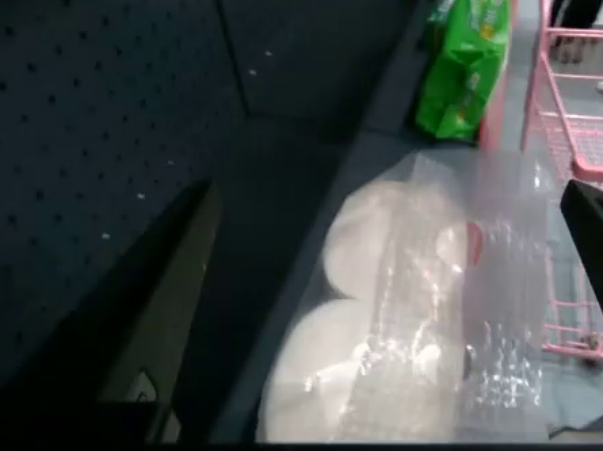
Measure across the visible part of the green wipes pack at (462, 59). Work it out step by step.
True size ≈ 6.3 cm
Endpoints: (440, 51), (499, 73)
Apparent size = √((499 − 440)² + (73 − 51)²) = 63 px
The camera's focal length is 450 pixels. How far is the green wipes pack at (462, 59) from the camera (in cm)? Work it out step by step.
Distance from the camera = focal length × true size / apparent size = 450 × 6.3 / 63 = 45.0 cm
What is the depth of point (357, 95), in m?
0.54
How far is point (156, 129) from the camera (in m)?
0.39
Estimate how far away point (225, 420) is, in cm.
30.6
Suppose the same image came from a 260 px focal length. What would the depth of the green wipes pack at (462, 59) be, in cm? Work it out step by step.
Distance from the camera = focal length × true size / apparent size = 260 × 6.3 / 63 = 26.0 cm
